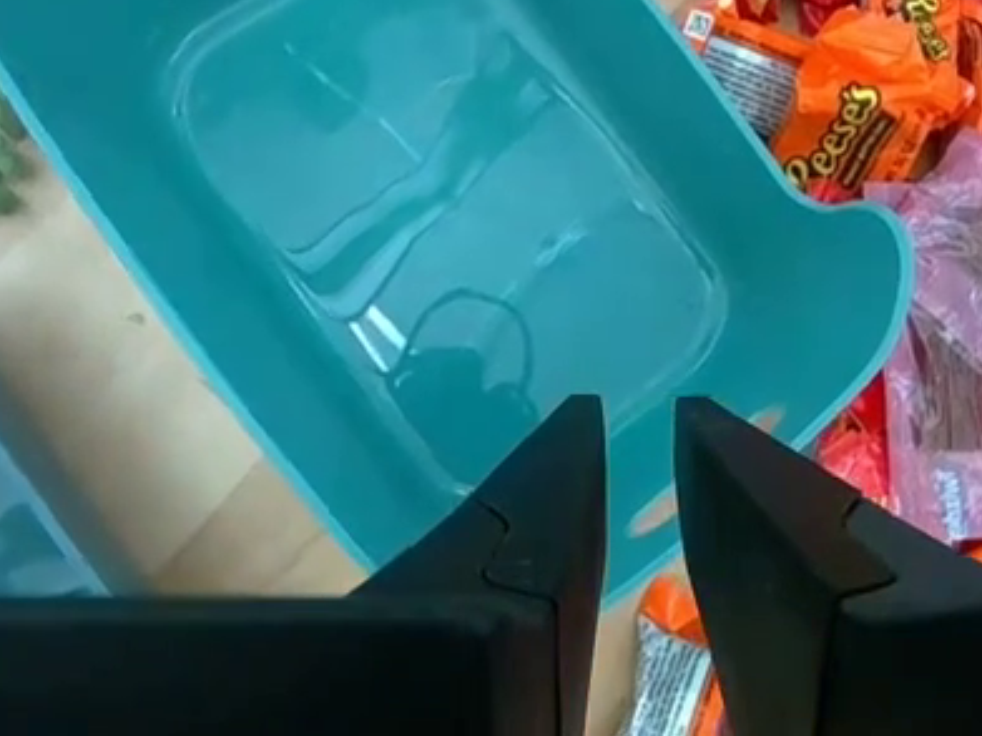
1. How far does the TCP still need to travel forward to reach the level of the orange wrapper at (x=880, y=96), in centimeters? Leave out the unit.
15.7
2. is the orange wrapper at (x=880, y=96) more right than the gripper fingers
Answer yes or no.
Yes.
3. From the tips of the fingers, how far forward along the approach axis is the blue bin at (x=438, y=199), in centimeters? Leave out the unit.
15.0
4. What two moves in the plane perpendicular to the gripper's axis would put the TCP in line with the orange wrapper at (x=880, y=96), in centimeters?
8.2 right / 2.7 up
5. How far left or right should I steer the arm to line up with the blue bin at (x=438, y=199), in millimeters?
54 left
